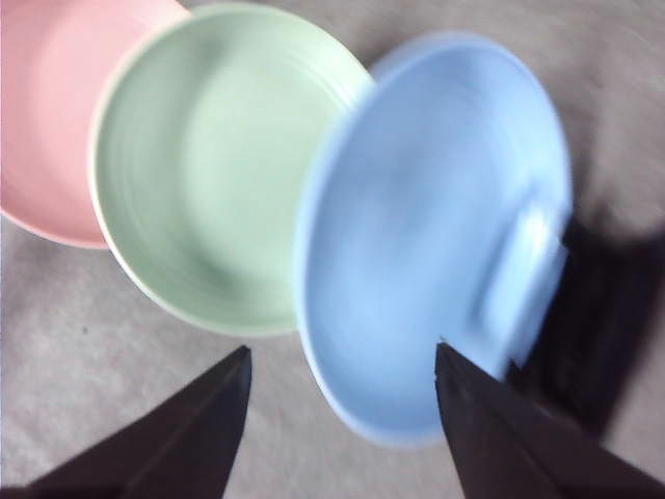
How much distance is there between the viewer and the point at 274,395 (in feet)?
1.13

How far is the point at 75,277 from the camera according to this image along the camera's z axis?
1.438 ft

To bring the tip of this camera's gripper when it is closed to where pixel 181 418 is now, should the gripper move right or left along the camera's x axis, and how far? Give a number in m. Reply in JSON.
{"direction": "left", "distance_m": 0.030}

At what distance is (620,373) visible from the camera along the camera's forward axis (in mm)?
225

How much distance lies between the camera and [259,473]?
335 mm

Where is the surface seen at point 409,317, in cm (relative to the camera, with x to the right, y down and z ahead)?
(3.8, 3.9, 26.0)

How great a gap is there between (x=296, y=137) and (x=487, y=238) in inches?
5.92

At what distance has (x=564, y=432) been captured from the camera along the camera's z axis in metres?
0.08

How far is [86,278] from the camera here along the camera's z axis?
0.43 metres

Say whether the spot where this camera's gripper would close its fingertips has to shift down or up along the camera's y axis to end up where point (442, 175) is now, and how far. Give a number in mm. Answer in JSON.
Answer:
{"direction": "up", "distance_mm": 69}

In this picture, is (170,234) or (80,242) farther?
(80,242)

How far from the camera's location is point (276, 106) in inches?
12.83

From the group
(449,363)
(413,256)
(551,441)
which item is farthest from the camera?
(413,256)

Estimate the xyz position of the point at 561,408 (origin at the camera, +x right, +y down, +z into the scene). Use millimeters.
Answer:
(124, 90, 264)

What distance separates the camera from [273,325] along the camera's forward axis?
0.30m

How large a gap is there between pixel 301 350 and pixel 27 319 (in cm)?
28.4

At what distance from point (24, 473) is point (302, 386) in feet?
0.90

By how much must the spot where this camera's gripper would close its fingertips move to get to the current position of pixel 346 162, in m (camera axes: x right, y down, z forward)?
(0.001, -0.067, 0.080)

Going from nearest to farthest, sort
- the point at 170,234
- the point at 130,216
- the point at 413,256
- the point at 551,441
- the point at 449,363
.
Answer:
the point at 551,441
the point at 449,363
the point at 413,256
the point at 130,216
the point at 170,234

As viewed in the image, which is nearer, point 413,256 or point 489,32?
point 413,256

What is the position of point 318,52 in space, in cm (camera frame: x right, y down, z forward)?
(-1.5, -13.1, 31.5)

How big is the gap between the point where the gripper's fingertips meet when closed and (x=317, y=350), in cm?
7.8

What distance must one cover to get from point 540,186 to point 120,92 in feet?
0.80

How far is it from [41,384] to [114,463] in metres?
0.43

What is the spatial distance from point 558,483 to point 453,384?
0.04 m

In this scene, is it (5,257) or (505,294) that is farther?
(5,257)

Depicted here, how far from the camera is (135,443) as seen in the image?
7.8 cm
